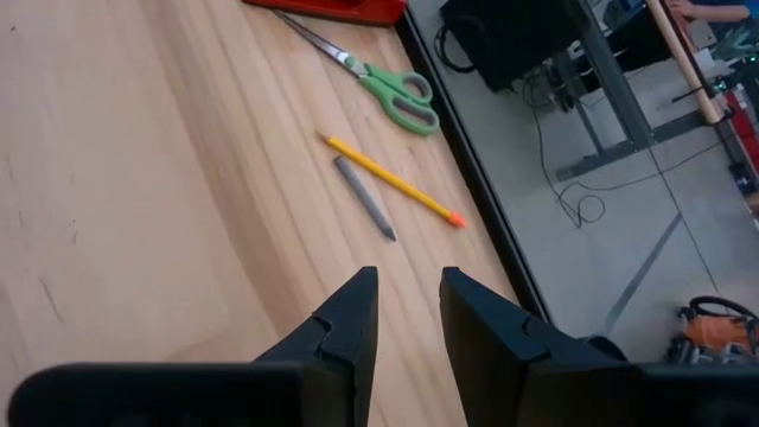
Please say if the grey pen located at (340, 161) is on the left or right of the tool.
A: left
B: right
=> A
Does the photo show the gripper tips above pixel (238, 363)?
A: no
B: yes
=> B
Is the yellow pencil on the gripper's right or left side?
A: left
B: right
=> B
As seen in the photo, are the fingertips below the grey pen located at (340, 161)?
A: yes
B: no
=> A
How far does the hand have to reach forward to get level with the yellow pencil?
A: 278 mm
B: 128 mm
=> A
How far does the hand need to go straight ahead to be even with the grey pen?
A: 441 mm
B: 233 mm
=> B
